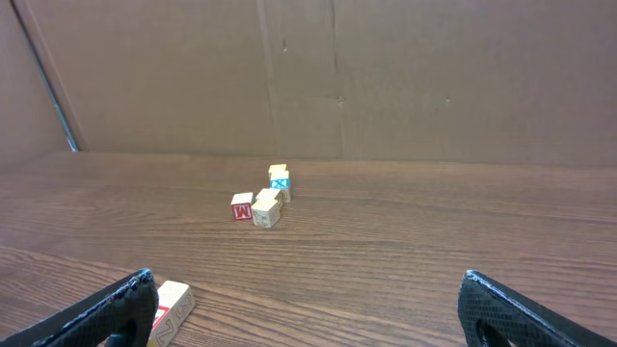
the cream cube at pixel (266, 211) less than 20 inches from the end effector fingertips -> yes
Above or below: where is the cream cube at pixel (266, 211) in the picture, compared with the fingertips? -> above
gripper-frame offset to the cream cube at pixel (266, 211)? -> 2.3 inches to the left, then 6.4 inches down, then 12.1 inches forward
